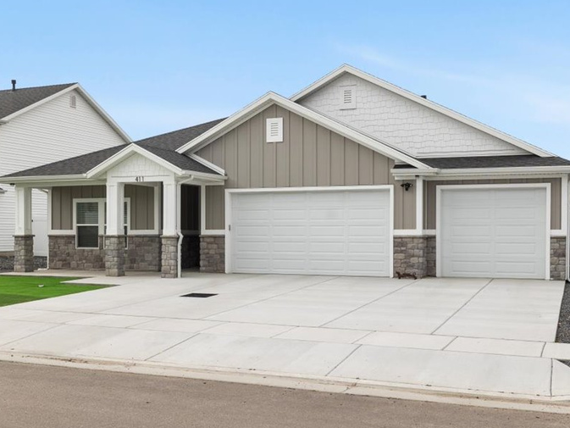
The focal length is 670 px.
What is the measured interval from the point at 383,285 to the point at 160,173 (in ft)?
22.9

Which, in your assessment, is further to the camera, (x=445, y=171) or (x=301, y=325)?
(x=445, y=171)

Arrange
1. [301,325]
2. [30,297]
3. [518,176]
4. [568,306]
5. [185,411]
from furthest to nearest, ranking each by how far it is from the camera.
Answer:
[518,176] > [30,297] > [568,306] > [301,325] > [185,411]

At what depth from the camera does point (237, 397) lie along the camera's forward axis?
7.03 m

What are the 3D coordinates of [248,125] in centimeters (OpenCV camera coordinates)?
(-107, -262, 1997)

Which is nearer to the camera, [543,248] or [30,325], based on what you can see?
[30,325]

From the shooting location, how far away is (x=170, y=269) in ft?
62.1

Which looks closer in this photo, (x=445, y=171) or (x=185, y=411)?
(x=185, y=411)

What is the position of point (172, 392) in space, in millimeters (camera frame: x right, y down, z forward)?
(-1216, 1934, 7234)

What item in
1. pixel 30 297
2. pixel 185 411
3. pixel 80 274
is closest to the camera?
pixel 185 411

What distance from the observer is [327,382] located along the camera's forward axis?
7.61 meters

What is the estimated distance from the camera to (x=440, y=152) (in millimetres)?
21109

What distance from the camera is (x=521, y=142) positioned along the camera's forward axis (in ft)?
63.4

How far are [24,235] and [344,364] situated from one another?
16261 mm

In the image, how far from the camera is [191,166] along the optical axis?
19221mm

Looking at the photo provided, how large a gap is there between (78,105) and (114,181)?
1774 cm

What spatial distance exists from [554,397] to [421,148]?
1545 centimetres

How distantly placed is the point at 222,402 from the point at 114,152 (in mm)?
16719

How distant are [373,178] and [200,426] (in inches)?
523

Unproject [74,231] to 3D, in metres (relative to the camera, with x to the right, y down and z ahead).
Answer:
(-7.06, 0.60, 22.77)

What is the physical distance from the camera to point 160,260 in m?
21.3

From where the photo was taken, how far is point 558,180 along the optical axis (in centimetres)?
1740

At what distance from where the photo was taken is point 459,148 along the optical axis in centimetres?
2077
